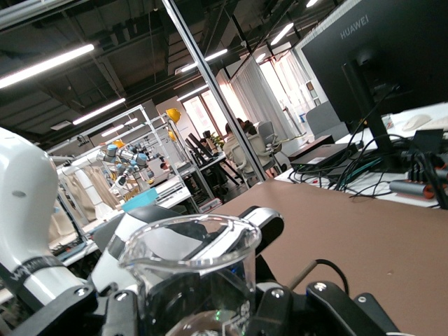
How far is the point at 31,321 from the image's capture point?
0.286 feet

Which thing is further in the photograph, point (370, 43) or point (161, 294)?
point (370, 43)

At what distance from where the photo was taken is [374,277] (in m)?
0.43

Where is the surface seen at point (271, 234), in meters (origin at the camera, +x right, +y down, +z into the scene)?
(0.039, 0.055, 0.229)

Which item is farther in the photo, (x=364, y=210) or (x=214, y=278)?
(x=364, y=210)

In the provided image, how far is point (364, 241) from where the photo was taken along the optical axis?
525 millimetres

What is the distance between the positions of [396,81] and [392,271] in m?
0.53

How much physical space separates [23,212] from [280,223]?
31.0 cm

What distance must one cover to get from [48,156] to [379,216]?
63.2 cm

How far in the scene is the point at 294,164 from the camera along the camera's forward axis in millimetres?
1209

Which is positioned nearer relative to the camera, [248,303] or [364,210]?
[248,303]

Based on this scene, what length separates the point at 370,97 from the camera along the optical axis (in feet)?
2.43

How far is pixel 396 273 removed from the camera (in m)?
0.41

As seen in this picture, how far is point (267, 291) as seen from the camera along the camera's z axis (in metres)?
0.11

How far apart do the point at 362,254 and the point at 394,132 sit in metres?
0.80

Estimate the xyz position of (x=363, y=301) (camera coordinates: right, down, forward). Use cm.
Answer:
(8.5, 8.1, 16.4)

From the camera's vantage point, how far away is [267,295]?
0.11m
